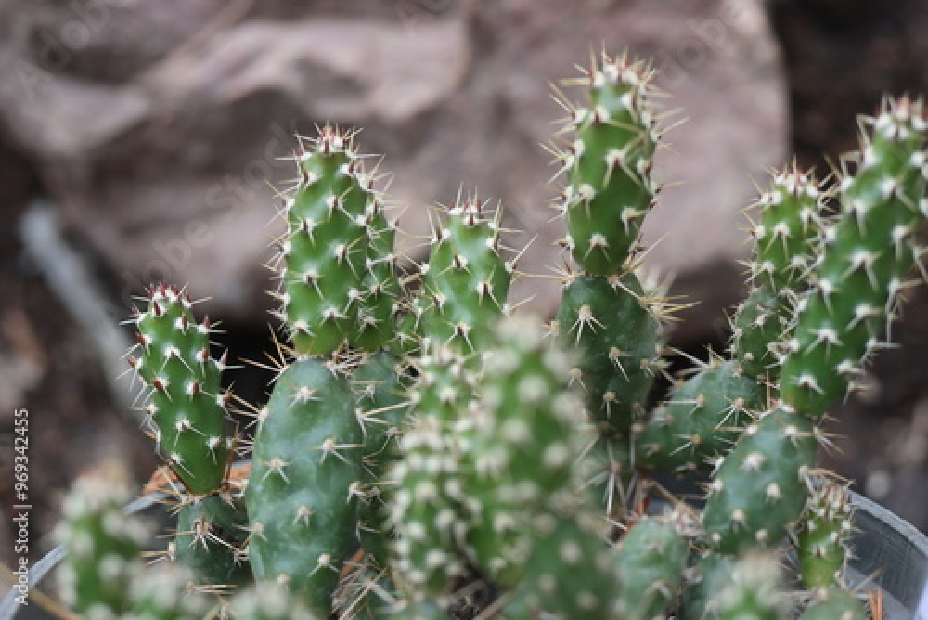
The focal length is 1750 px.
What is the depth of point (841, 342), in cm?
30.6
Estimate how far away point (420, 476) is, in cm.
26.5
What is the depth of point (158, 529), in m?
0.39
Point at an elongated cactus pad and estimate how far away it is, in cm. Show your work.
Location: (520, 448)
Opposite edges: (502, 585), (533, 325)
Apparent size = sqrt((533 - 502)^2 + (585 - 325)^2) = 262 px
Physical size: about 3.6 cm
Depth = focal length * physical size / apparent size = 1750 * 3.6 / 262 = 24.0 cm
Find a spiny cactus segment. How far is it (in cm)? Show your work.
Location: (327, 244)
Opposite edges: (318, 353), (336, 129)
Apparent size = sqrt((336 - 318)^2 + (353 - 129)^2) = 225 px
Physical size: about 4.1 cm
Depth = focal length * physical size / apparent size = 1750 * 4.1 / 225 = 31.9 cm
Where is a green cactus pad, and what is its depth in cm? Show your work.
Location: (435, 476)
Opposite edges: (425, 598), (446, 346)
Apparent size = sqrt((446 - 425)^2 + (598 - 346)^2) = 253 px
Physical size: about 3.9 cm
Depth = focal length * physical size / apparent size = 1750 * 3.9 / 253 = 27.0 cm
